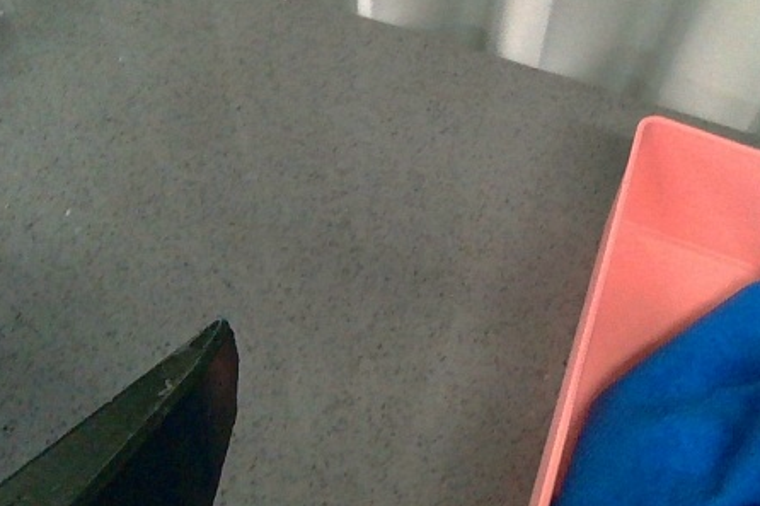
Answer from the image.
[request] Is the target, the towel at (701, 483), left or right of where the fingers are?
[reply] right
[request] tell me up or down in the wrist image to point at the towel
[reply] down
